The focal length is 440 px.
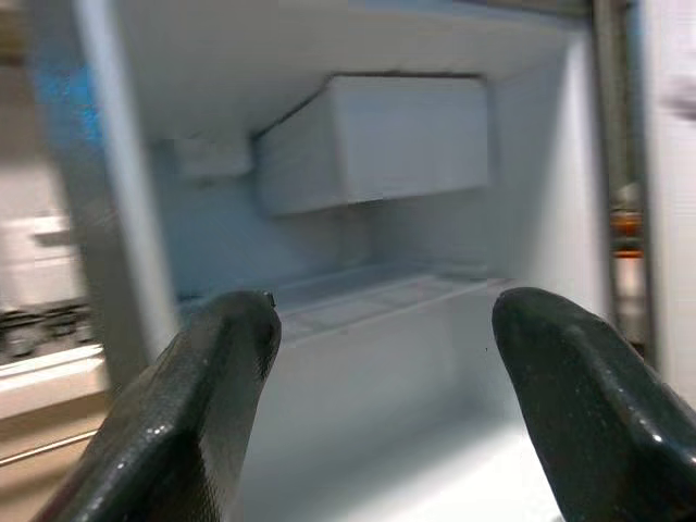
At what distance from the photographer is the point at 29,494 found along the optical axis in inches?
21.25

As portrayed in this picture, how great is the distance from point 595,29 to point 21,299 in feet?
3.129

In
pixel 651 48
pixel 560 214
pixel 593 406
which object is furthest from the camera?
pixel 560 214

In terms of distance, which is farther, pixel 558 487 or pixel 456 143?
pixel 456 143

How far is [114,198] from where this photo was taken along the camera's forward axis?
20.2cm

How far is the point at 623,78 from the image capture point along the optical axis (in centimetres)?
34.0

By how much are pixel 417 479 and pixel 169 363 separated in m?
0.421

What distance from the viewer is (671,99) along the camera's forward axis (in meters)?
0.313

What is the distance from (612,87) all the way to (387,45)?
0.600 ft

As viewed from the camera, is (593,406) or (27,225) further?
(27,225)

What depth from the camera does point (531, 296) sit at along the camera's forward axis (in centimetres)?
9.2

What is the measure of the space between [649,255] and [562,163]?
0.102 m

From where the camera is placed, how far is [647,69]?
323 millimetres

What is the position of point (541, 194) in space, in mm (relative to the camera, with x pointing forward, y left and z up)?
(406, -177, 63)

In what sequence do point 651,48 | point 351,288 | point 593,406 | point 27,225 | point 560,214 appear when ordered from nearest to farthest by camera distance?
point 593,406
point 651,48
point 560,214
point 351,288
point 27,225

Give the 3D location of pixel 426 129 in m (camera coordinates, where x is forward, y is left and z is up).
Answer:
(0.399, -0.070, 0.120)

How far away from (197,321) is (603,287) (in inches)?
15.35

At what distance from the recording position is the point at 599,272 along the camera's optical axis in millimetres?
379

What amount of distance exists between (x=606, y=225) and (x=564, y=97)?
11.4 cm

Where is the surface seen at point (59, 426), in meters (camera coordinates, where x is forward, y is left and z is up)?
(0.547, 0.358, -0.202)

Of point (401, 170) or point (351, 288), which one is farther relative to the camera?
point (351, 288)

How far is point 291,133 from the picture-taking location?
422 millimetres

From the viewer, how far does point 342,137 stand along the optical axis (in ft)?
1.175
